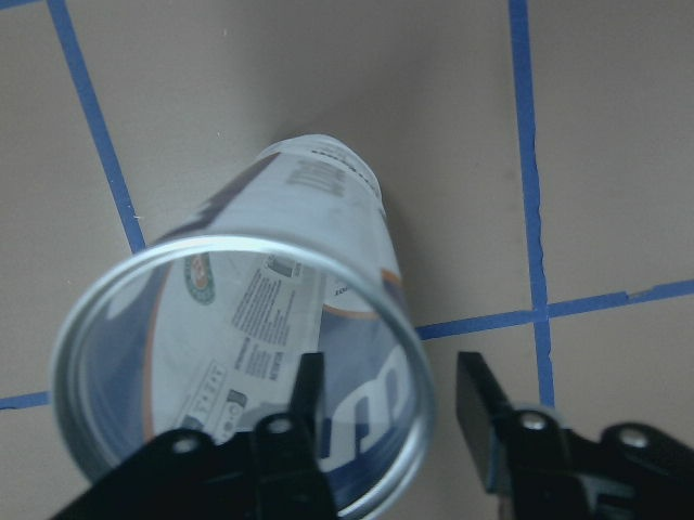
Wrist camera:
The photo places the point at <231, 164> at a depth of 29.0 centimeters.
The distance separating the point at <48, 122> and the point at <650, 302> is roughly 37.3 centimeters.
The z-distance from the camera to the point at <48, 122> is 28.3 centimeters.
The distance between the lens and the point at <67, 189> is 29.5 centimeters.
Judging by eye, the point at <650, 302> is 31.7 centimeters from the camera.
